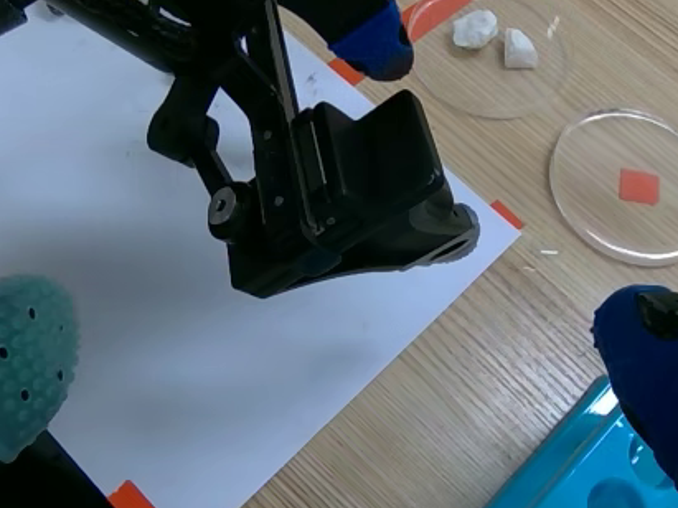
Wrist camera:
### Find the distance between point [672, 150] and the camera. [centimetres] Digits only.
33.7

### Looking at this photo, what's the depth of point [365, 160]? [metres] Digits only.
0.178

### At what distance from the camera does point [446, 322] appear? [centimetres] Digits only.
29.0

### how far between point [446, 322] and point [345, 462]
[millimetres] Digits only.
77

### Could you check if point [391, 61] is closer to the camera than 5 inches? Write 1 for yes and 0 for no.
0

